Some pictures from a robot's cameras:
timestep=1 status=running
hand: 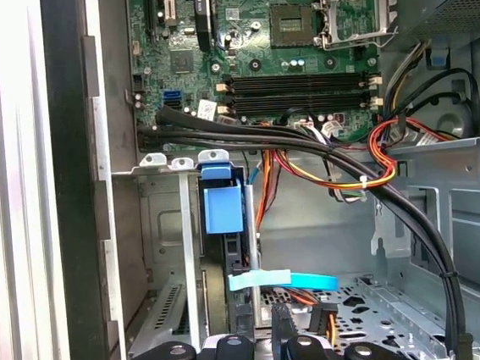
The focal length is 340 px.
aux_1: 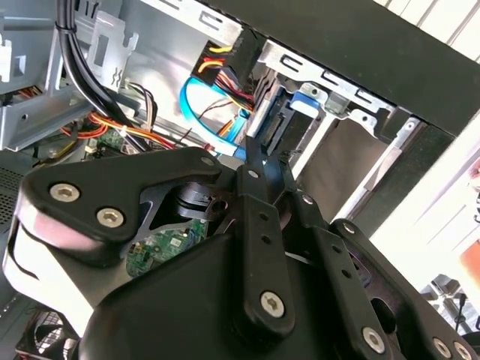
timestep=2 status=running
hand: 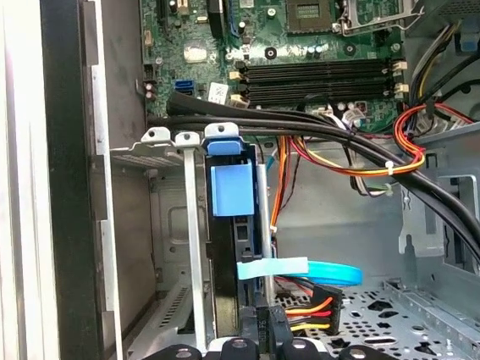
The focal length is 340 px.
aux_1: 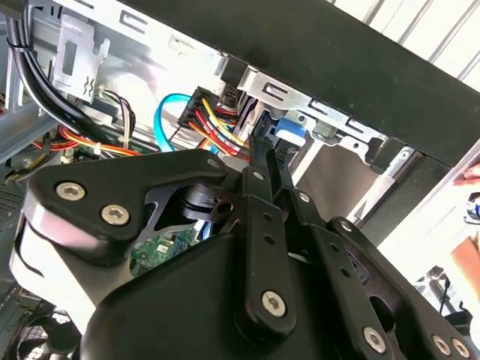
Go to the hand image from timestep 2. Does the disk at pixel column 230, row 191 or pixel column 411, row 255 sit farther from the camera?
Pixel column 411, row 255.
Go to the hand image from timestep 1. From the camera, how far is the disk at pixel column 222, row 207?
19.3 centimetres.
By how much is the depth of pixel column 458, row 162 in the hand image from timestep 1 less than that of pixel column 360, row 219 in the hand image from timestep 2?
9.9 centimetres.
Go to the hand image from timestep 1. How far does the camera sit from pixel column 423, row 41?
32.5 centimetres.
